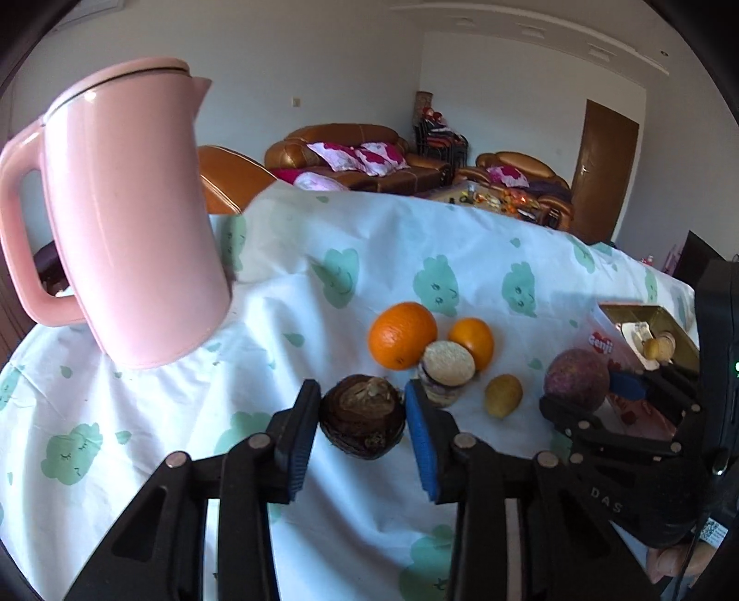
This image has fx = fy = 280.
(1) The dark brown fruit at pixel 363,423 width? Answer in a sentence.
Solution: Width-wise, the dark brown fruit at pixel 363,423 comes in at 0.036 m.
(2) hey which is further back, the bench at pixel 161,416 or the dark brown fruit at pixel 363,423
Answer in a sentence.
Solution: Given the bench at pixel 161,416 and the dark brown fruit at pixel 363,423, the farther one from the lens is the bench.
(3) Tell me the distance between the bench at pixel 161,416 and the dark brown fruit at pixel 363,423. Answer in a sentence.
Solution: The bench at pixel 161,416 and the dark brown fruit at pixel 363,423 are 0.137 m apart.
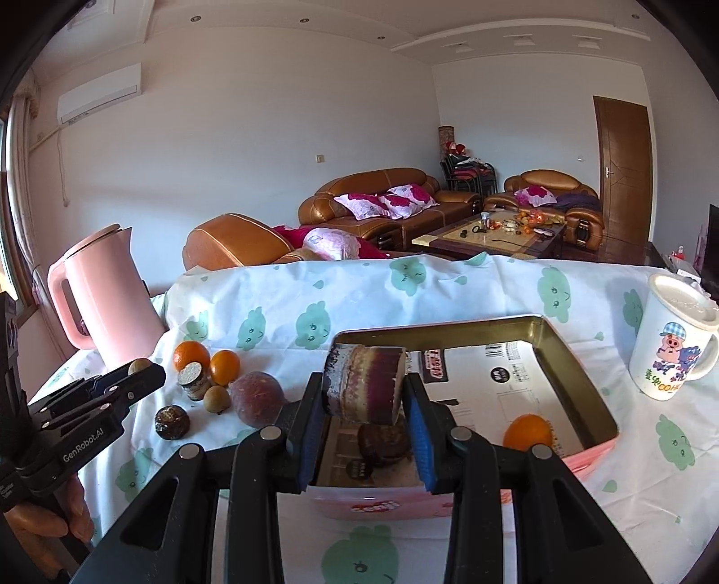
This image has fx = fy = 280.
(4) hey which is further back, the cut purple-and-white chunk at pixel 365,383 or the pink tin at pixel 580,382
Answer in a sentence.
Solution: Given the cut purple-and-white chunk at pixel 365,383 and the pink tin at pixel 580,382, the farther one from the lens is the pink tin.
(5) Tell me the distance between the cut purple-and-white chunk at pixel 365,383 and the small orange at pixel 527,431. Answer in a sentence.
Solution: The cut purple-and-white chunk at pixel 365,383 and the small orange at pixel 527,431 are 0.121 m apart.
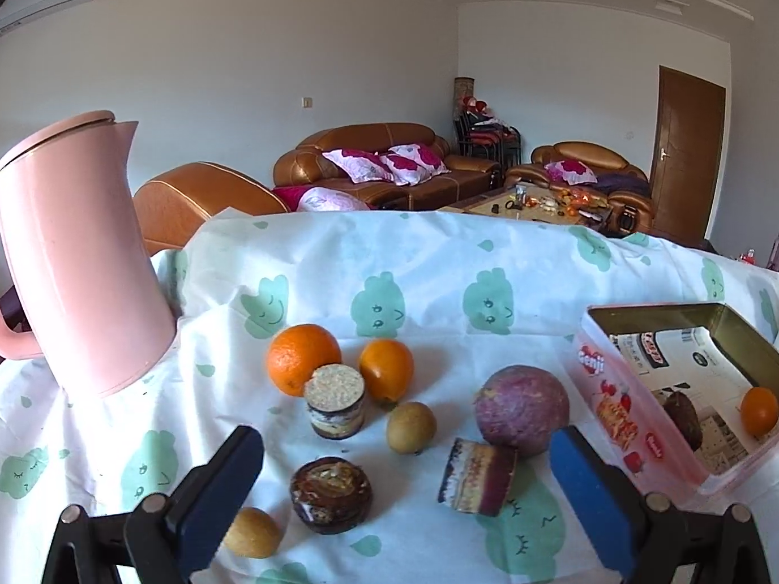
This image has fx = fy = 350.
(6) Tell me the distance between the purple round fruit at pixel 521,410 and the pink tin box at pixel 601,395. Answer in a sentence.
Solution: The purple round fruit at pixel 521,410 and the pink tin box at pixel 601,395 are 0.077 m apart.
